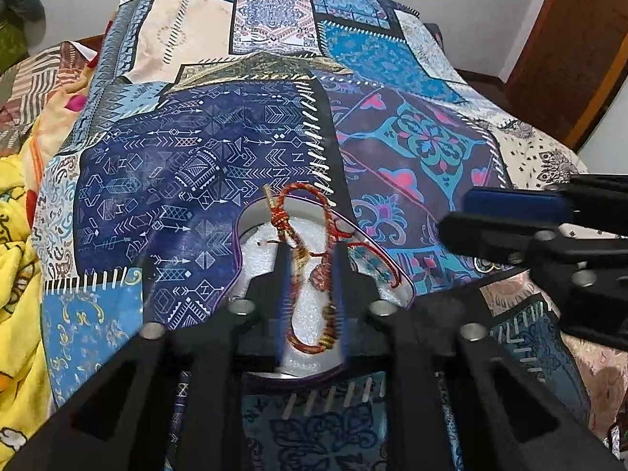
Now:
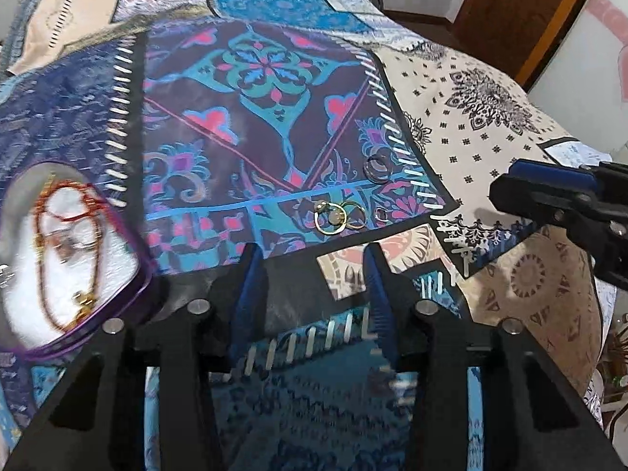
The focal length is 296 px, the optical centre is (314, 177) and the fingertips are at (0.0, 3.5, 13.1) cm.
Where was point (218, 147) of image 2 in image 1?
[408, 202]
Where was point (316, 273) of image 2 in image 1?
[481, 298]
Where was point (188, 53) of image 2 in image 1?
[368, 114]
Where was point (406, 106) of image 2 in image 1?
[515, 180]
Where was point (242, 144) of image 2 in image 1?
[426, 202]
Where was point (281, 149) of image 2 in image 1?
[449, 208]
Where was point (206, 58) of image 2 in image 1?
[386, 123]
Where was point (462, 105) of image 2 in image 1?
[549, 180]
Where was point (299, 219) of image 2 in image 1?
[464, 261]
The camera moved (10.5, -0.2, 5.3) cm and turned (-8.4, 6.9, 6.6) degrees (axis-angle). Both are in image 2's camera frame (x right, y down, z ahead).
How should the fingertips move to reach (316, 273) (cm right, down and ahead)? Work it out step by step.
Same point in image 1: (481, 298)
Lens distortion: too large to triangulate
Depth by eye ~ 14.8 cm
Right of the camera ~ 0.1 cm
Down from the camera ~ 5.0 cm
From the fingertips = (right, down, depth) - fingertips = (0.1, 5.0, 14.8) - (0.0, 3.5, 13.1) = (0.1, 1.5, 1.7) cm
Between the fingers? no
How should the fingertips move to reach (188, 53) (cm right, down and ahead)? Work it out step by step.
Same point in image 1: (368, 114)
Lens distortion: too large to triangulate
Depth by eye ~ 19.6 cm
Right of the camera ~ -9.5 cm
Down from the camera ~ -9.4 cm
From the fingertips = (right, down, depth) - fingertips = (-9.5, -9.4, 19.6) - (0.0, 3.5, 13.1) = (-9.5, -12.9, 6.5) cm
Between the fingers? no
